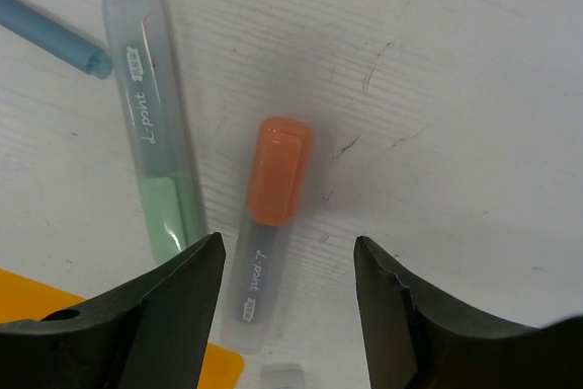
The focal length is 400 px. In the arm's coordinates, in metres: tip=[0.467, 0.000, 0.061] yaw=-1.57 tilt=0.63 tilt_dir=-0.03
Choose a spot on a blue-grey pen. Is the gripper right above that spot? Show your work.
Blue-grey pen: at (2, 8)
Going straight down, the gripper lands at: (289, 221)
Gap right in the image: about -0.114 m
Gap up in the image: about 0.086 m
Image right, in the arm's axes = (cos(yaw), sin(yaw)) = (cos(-1.57), sin(-1.57)) = (0.001, -1.000)
Image up, in the arm's axes = (-sin(yaw), cos(yaw)) = (1.000, 0.001)
Move = gap right * image right + gap up * image up = -0.114 * (0.001, -1.000) + 0.086 * (1.000, 0.001) = (0.086, 0.114) m
New position = tip + move = (0.467, 0.000) + (0.086, 0.114) = (0.553, 0.114) m
Distance to move = sqrt(0.086^2 + 0.114^2) = 0.143 m
Lined up (within 0.02 m)? 0.143 >= 0.02, so no
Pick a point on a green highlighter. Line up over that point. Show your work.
Green highlighter: at (135, 16)
Going straight down, the gripper lands at: (289, 221)
Gap right in the image: about -0.062 m
Gap up in the image: about 0.084 m
Image right, in the arm's axes = (cos(yaw), sin(yaw)) = (cos(-1.57), sin(-1.57)) = (0.001, -1.000)
Image up, in the arm's axes = (-sin(yaw), cos(yaw)) = (1.000, 0.001)
Move = gap right * image right + gap up * image up = -0.062 * (0.001, -1.000) + 0.084 * (1.000, 0.001) = (0.084, 0.062) m
New position = tip + move = (0.467, 0.000) + (0.084, 0.062) = (0.551, 0.062) m
Distance to move = sqrt(0.084^2 + 0.062^2) = 0.104 m
Lined up already (within 0.02 m)? 0.104 >= 0.02, so no
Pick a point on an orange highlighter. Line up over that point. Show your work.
Orange highlighter: at (285, 140)
Going straight down, the gripper lands at: (289, 221)
Gap right in the image: about -0.002 m
Gap up in the image: about 0.036 m
Image right, in the arm's axes = (cos(yaw), sin(yaw)) = (cos(-1.57), sin(-1.57)) = (0.001, -1.000)
Image up, in the arm's axes = (-sin(yaw), cos(yaw)) = (1.000, 0.001)
Move = gap right * image right + gap up * image up = -0.002 * (0.001, -1.000) + 0.036 * (1.000, 0.001) = (0.036, 0.002) m
New position = tip + move = (0.467, 0.000) + (0.036, 0.002) = (0.503, 0.002) m
Distance to move = sqrt(0.036^2 + 0.002^2) = 0.036 m
Lined up already (within 0.02 m)? 0.036 >= 0.02, so no
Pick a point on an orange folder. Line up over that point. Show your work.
Orange folder: at (11, 297)
Going straight down, the gripper lands at: (289, 221)
Gap right in the image: about -0.142 m
Gap up in the image: about -0.047 m
Image right, in the arm's axes = (cos(yaw), sin(yaw)) = (cos(-1.57), sin(-1.57)) = (0.001, -1.000)
Image up, in the arm's axes = (-sin(yaw), cos(yaw)) = (1.000, 0.001)
Move = gap right * image right + gap up * image up = -0.142 * (0.001, -1.000) + (-0.047) * (1.000, 0.001) = (-0.047, 0.142) m
New position = tip + move = (0.467, 0.000) + (-0.047, 0.142) = (0.420, 0.142) m
Distance to move = sqrt((-0.047)^2 + 0.142^2) = 0.150 m
Lined up already (within 0.02 m)? 0.150 >= 0.02, so no
